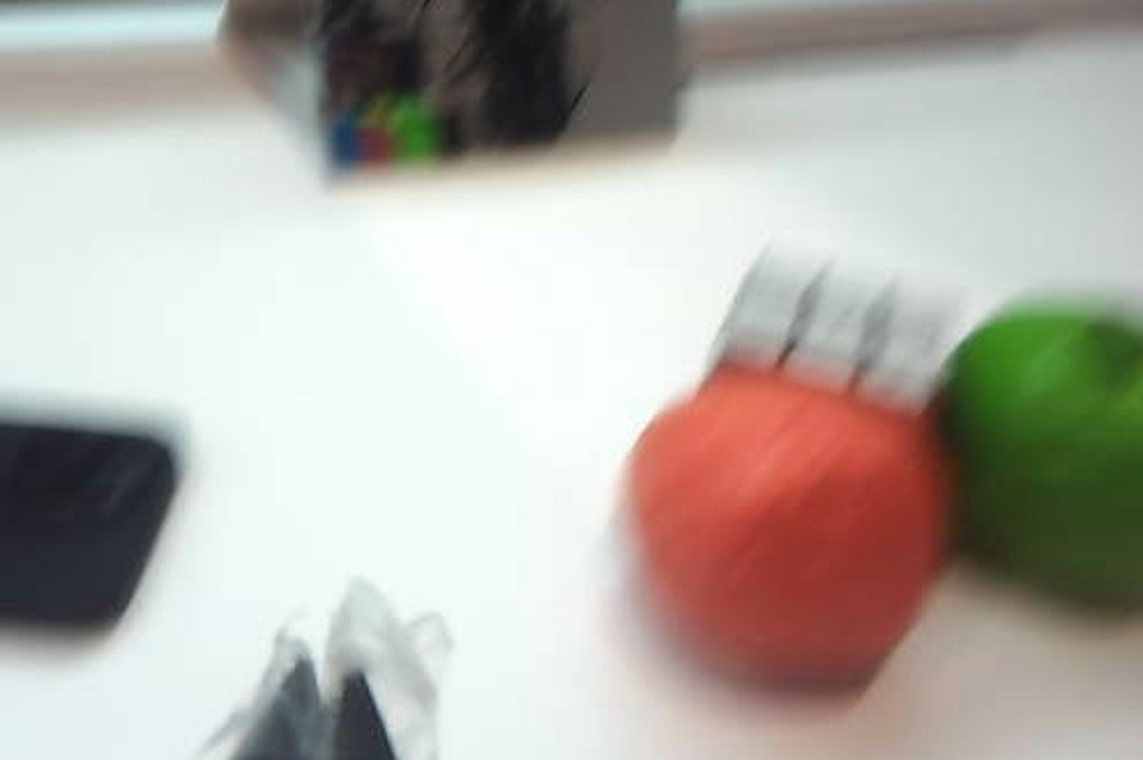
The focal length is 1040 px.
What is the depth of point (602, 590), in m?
0.281
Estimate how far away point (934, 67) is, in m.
0.658
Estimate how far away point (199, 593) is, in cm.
27.3
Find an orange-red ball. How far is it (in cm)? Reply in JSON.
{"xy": [786, 498], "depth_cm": 22.4}
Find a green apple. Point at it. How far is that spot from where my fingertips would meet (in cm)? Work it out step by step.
Where the fingertips would meet: at (322, 707), depth ≈ 9.5 cm
Green apple: at (1042, 399), depth ≈ 26.1 cm
Forward = object depth − fingertip depth = 26.1 − 9.5 = 16.6 cm
Right of the fingertips ≈ 16.3 cm
Down from the fingertips ≈ -1.0 cm
Distance = √(forward² + right² + down²) = √(16.6² + 16.3² + (-1.0)²) = 23.3 cm
